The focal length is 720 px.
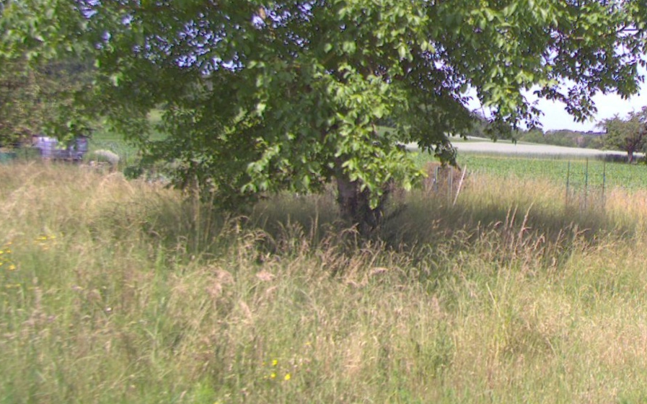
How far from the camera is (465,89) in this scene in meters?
7.89

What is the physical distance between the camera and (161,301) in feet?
20.3

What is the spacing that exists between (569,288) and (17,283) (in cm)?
531

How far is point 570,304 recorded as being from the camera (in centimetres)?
706

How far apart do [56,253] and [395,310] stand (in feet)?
10.2

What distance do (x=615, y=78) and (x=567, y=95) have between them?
970mm

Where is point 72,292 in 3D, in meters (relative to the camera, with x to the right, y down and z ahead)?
(-1.96, 0.70, 6.21)

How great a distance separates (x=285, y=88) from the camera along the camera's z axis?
9718mm

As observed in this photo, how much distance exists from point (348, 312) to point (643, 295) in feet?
13.9

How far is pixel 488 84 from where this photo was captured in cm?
788

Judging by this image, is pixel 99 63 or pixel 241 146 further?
pixel 241 146

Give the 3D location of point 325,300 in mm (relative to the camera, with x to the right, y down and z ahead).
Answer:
(42, 865, 6637)

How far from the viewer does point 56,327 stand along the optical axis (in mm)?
5226

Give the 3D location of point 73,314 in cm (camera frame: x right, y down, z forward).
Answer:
(-201, 89, 638)

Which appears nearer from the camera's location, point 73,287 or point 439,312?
point 73,287

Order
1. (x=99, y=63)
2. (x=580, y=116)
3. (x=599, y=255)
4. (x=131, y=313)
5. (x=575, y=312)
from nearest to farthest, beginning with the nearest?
1. (x=131, y=313)
2. (x=575, y=312)
3. (x=599, y=255)
4. (x=99, y=63)
5. (x=580, y=116)

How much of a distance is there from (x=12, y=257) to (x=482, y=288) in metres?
4.32

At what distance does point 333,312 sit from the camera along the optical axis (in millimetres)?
6491

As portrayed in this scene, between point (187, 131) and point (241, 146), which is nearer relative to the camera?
point (241, 146)

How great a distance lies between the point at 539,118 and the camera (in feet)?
42.4

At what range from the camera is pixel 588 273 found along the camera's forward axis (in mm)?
8870

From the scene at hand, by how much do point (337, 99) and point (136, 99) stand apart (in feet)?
13.2

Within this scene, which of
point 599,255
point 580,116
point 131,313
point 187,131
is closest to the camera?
point 131,313
